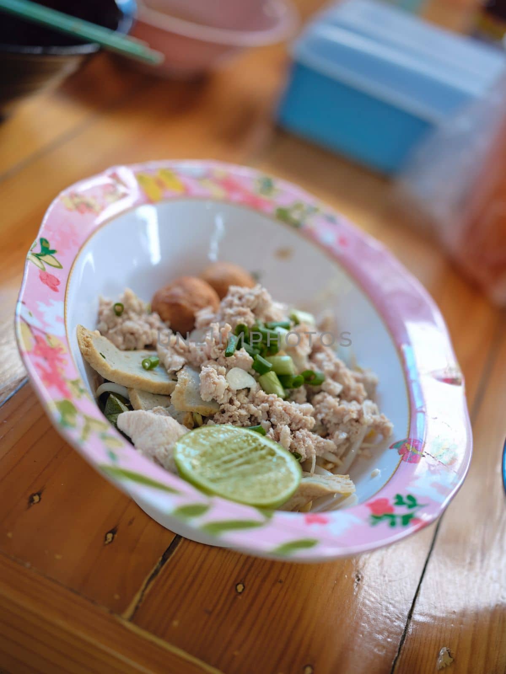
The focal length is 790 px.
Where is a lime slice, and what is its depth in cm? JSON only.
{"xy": [238, 465], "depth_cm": 26.8}
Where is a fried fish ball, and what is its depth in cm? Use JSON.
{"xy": [184, 302], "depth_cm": 33.1}
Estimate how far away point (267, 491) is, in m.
0.26
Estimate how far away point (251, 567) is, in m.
0.28
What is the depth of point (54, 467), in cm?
28.4
